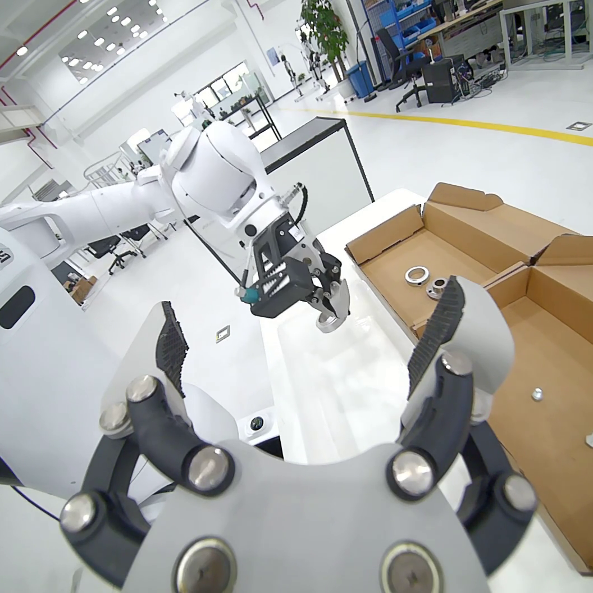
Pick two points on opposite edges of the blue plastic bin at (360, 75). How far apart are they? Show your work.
Actual span ≈ 47.8 cm
Edge pixels: (355, 65), (368, 94)
Span in pixels = √((368 − 355)² + (94 − 65)²) = 32 px
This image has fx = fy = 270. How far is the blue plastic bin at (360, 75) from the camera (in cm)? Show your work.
Distance from the camera = focal length × actual span ÷ span in pixels = 270 × 47.8 ÷ 32 = 403.3 cm
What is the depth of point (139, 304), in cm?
295.2
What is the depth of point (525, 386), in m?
0.361
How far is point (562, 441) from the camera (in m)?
0.301
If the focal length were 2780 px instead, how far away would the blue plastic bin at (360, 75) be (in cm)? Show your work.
Distance from the camera = focal length × actual span ÷ span in pixels = 2780 × 47.8 ÷ 32 = 4152.6 cm
